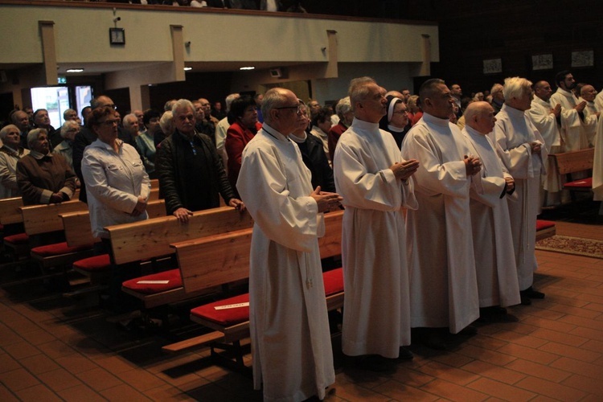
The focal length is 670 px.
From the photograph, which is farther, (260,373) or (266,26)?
(266,26)

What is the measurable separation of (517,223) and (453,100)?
1288 mm

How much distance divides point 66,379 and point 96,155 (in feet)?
5.76

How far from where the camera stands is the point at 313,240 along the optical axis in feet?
11.8

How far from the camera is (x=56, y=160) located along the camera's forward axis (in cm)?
688

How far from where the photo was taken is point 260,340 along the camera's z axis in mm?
3625

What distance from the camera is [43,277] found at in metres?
6.68

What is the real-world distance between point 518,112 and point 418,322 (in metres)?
2.15

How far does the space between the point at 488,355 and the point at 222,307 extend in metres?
1.72

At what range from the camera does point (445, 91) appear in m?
4.62

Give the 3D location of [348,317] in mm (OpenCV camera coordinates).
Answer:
(296, 731, 4203)

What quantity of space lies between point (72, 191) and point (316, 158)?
9.75 ft

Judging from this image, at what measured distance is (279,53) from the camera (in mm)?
14055

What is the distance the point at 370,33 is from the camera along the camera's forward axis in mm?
15734

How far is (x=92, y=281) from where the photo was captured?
5516 millimetres

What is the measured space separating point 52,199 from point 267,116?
3.64 meters

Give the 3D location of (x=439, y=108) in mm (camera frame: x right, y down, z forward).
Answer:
(960, -646, 4648)

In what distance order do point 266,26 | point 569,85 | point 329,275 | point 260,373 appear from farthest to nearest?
1. point 266,26
2. point 569,85
3. point 329,275
4. point 260,373

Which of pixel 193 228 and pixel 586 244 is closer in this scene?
pixel 193 228

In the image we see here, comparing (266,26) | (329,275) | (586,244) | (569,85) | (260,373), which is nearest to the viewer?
(260,373)

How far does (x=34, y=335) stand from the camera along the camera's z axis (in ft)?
17.1

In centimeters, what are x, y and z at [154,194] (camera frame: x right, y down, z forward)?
(-156, -6, 710)

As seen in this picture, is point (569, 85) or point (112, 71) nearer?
point (569, 85)
